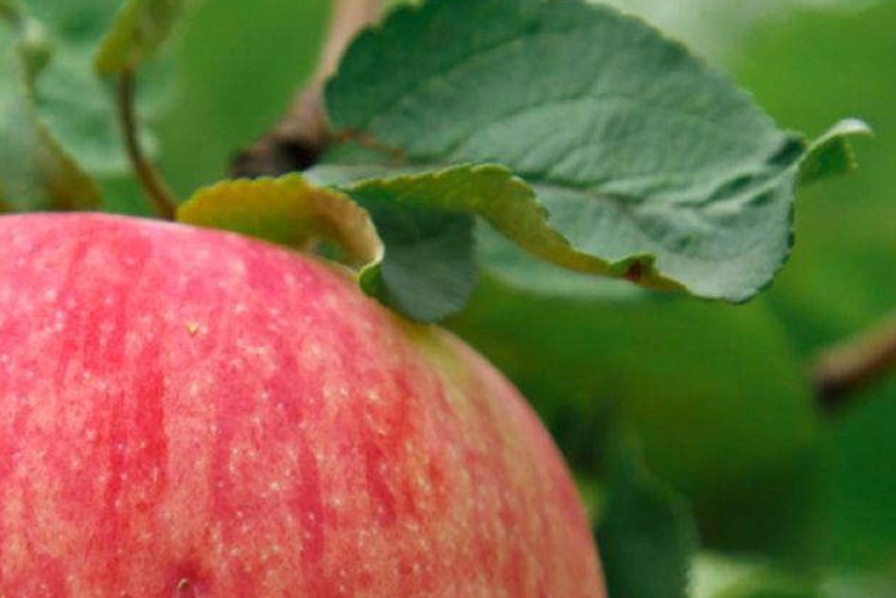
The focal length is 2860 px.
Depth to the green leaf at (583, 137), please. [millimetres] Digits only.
240
